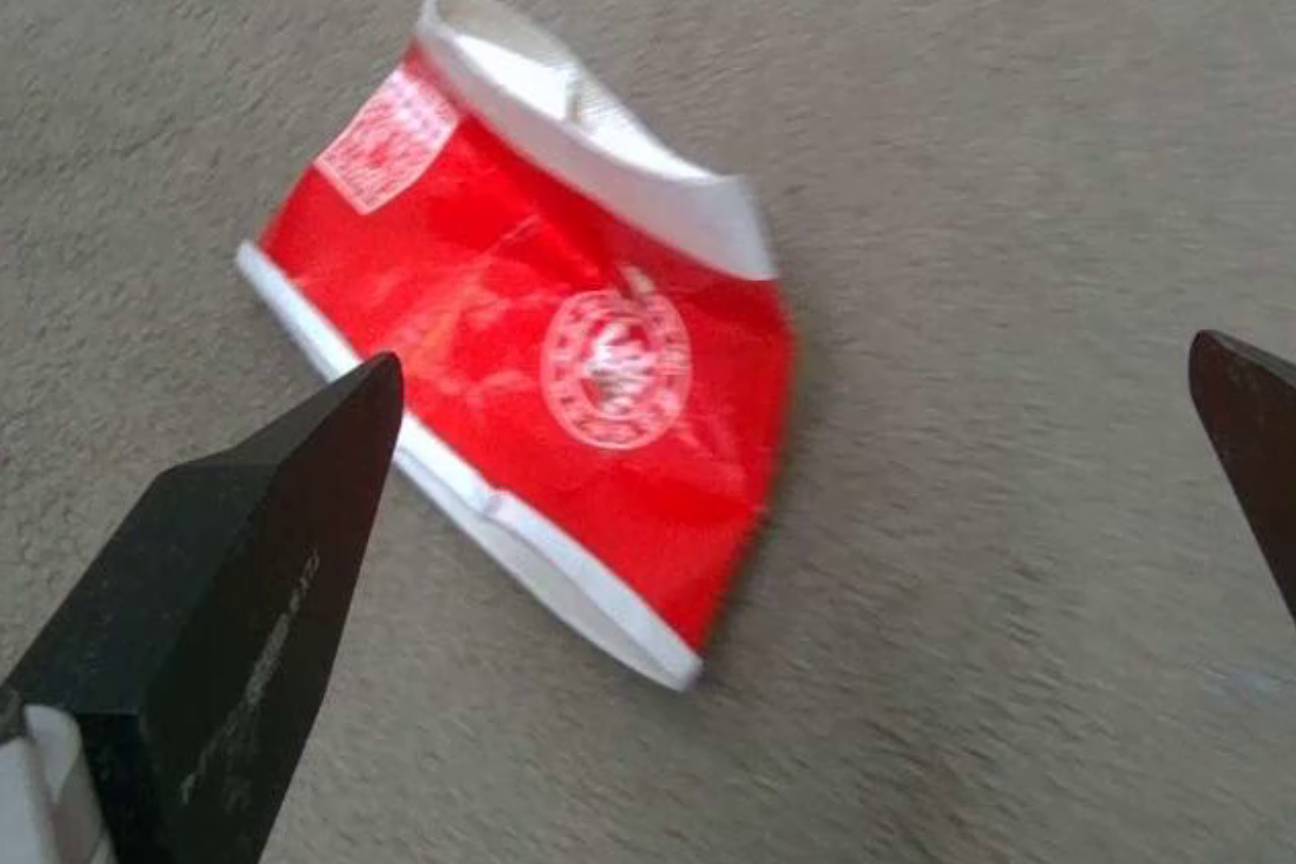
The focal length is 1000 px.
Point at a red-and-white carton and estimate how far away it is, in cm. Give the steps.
Position in the image: (539, 344)
Opposite edges: (323, 150), (771, 491)
Span in the image = sqrt((771 - 323)^2 + (491 - 150)^2) = 563 px
Physical span: about 15.7 cm
Distance from the camera = focal length * physical span / span in the image = 1000 * 15.7 / 563 = 27.9 cm
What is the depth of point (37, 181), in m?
0.323
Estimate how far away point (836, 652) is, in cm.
25.9
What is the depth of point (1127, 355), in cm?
28.8
